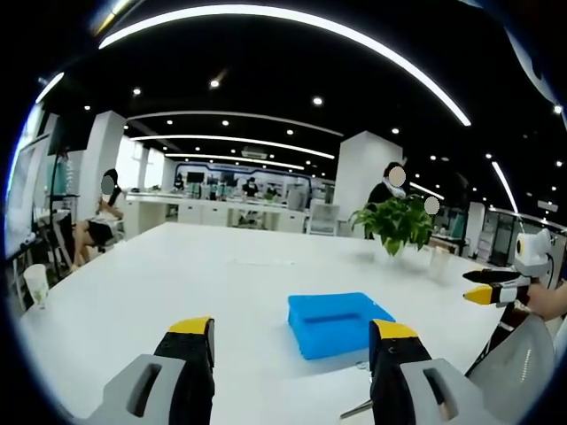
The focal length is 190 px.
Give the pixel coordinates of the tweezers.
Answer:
(353, 410)

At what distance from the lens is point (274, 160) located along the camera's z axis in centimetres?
507.7

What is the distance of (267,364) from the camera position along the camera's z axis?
212 mm

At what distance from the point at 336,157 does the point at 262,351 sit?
5.36 m

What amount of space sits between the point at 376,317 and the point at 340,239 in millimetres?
937

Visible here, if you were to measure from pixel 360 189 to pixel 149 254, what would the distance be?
3.13 m

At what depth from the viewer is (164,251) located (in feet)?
1.75

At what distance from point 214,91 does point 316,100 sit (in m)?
1.73

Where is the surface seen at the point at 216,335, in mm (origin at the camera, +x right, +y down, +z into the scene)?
(-125, 170, 249)

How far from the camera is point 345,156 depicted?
3572 mm

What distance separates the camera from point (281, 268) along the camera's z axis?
59.1 centimetres

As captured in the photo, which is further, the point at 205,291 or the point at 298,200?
the point at 298,200

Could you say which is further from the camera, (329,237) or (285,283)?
(329,237)

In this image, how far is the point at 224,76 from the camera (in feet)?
6.34

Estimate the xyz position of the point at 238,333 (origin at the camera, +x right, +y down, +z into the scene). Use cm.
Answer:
(-9.1, 17.2, 26.8)

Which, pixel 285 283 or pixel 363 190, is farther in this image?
pixel 363 190

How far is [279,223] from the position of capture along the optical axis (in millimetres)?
2905

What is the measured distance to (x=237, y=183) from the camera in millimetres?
5155
